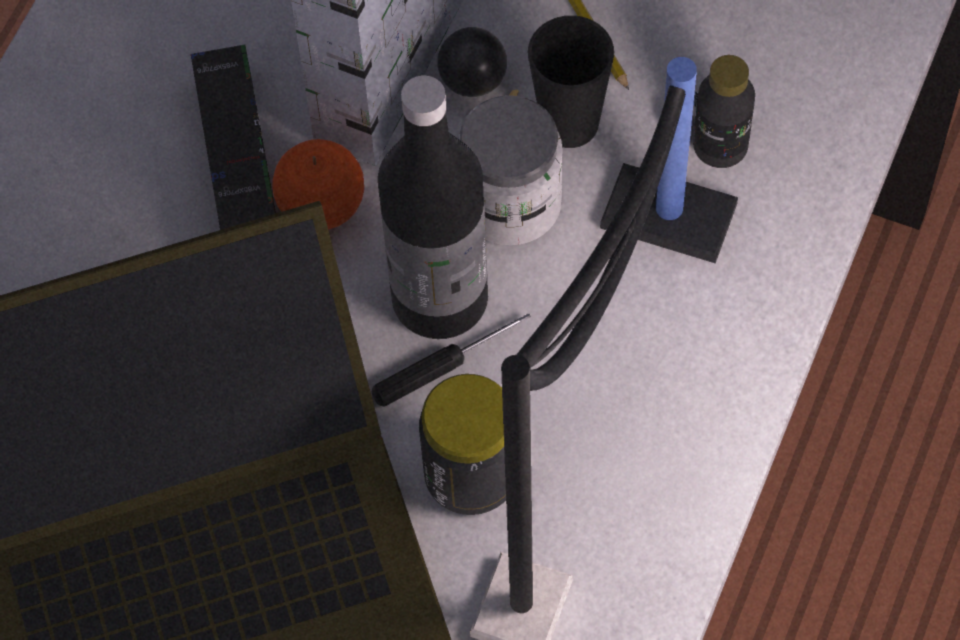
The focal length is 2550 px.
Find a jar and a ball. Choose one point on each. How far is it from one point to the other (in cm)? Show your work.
Jar: at (516, 167), depth ≈ 193.0 cm
Ball: at (472, 62), depth ≈ 203.5 cm
Offset across the image ≈ 9.6 cm
Depth offset = 203.5 − 193.0 = 10.5 cm
Total distance = √(offset across the image² + depth offset²) = √(9.6² + 10.5²) = 14.2 cm
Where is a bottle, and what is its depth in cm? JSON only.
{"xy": [724, 113], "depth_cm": 197.5}
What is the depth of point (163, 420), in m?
1.89
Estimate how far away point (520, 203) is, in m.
1.95
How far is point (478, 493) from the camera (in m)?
1.88
